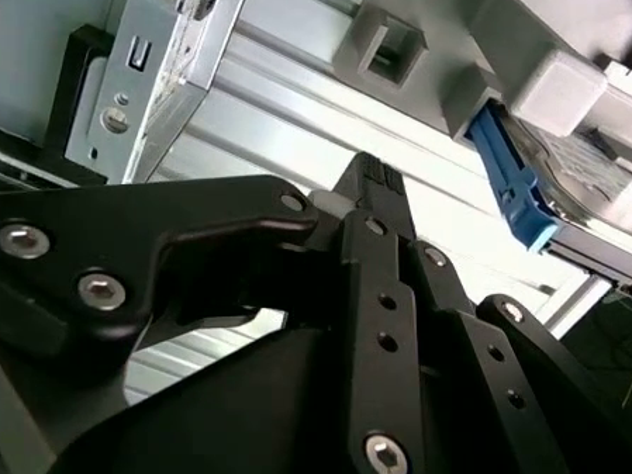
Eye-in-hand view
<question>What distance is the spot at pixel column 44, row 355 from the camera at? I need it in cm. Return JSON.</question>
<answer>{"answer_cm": 7.0}</answer>
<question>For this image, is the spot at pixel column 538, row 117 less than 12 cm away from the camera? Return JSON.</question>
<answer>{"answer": false}</answer>
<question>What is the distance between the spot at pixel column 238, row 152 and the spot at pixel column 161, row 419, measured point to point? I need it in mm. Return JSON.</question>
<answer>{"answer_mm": 336}</answer>
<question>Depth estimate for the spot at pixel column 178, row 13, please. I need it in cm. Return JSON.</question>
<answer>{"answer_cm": 17.2}</answer>
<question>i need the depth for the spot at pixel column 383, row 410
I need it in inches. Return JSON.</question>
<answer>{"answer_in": 2.8}</answer>
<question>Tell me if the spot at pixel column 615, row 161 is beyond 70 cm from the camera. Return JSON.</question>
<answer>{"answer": false}</answer>
